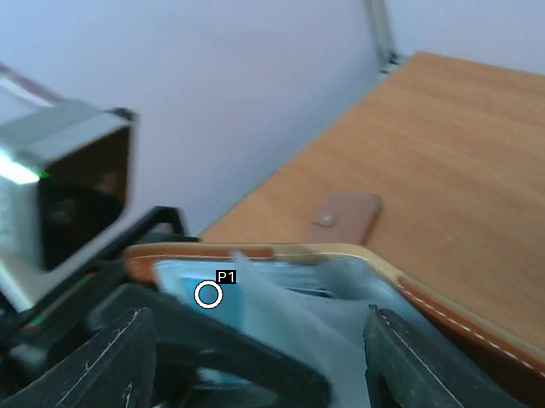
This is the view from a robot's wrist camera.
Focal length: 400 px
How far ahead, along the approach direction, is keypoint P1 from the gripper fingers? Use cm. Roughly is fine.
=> 4 centimeters.
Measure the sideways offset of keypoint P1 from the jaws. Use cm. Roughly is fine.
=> 2 centimeters left.
